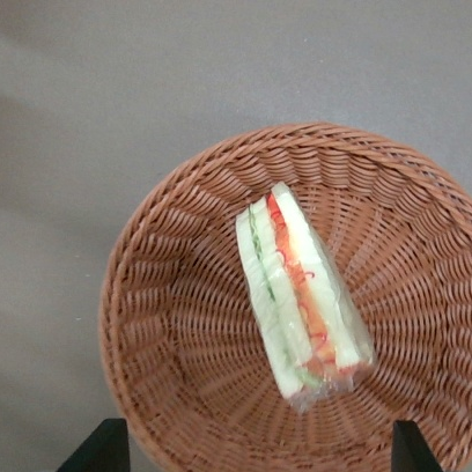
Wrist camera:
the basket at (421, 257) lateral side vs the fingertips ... Right.
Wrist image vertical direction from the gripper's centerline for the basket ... Up.
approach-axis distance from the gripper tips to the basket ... 18.3 cm.
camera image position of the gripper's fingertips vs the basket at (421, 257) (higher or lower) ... Lower.
